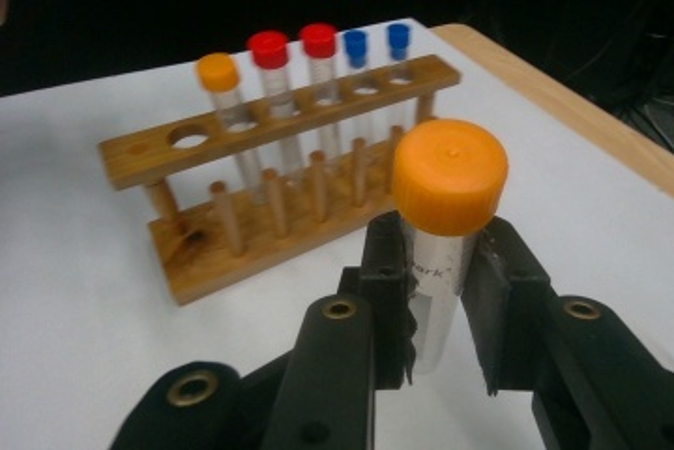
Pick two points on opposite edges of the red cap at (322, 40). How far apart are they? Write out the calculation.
True size ~ 1.8 cm
Endpoints: (302, 40), (334, 40)
Size in pixels = 334 - 302 = 32 px
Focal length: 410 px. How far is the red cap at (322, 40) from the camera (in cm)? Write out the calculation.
Depth = focal length * true size / size in pixels = 410 * 1.8 / 32 = 23.1 cm
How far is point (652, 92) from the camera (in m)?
1.458
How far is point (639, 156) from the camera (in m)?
0.431
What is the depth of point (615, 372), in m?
0.055
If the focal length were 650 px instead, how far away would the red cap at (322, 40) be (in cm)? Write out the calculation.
Depth = focal length * true size / size in pixels = 650 * 1.8 / 32 = 36.6 cm
